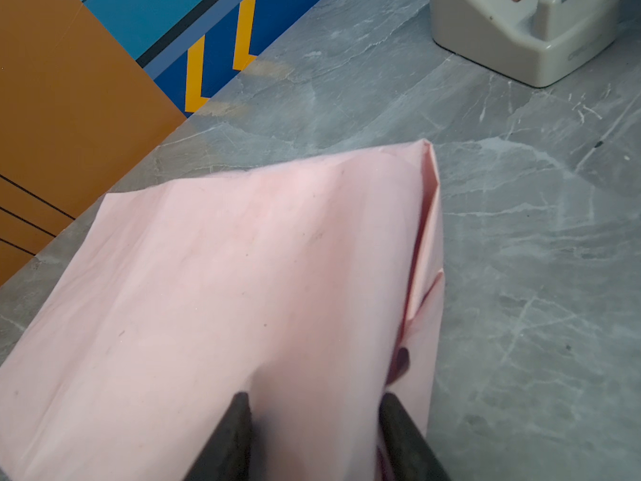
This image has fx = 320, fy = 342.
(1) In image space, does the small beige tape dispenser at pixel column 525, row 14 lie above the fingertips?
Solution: Yes
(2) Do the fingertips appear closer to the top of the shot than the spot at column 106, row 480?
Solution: Yes
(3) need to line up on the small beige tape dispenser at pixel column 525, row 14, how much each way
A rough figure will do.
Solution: Right by 0.13 m, up by 0.11 m
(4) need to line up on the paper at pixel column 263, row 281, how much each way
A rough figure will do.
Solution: Left by 0.02 m, up by 0.02 m
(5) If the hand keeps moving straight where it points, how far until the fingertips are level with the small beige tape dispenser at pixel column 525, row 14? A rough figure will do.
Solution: Around 0.16 m
